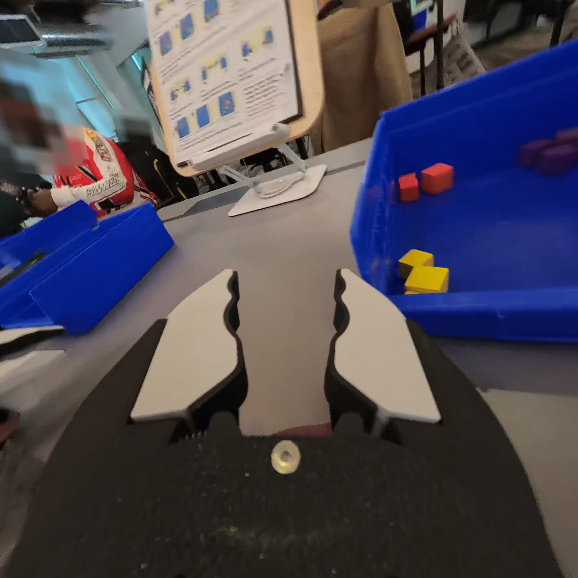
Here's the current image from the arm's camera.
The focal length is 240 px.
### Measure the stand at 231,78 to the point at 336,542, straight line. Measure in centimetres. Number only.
55.1

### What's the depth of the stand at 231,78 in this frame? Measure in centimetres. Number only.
40.8

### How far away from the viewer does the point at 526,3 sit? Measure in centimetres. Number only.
353.6

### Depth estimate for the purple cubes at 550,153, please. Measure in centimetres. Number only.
24.9

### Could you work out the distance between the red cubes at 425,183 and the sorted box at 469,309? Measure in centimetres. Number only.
24.7

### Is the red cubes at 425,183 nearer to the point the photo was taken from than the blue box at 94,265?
yes

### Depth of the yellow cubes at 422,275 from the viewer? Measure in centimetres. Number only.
18.8

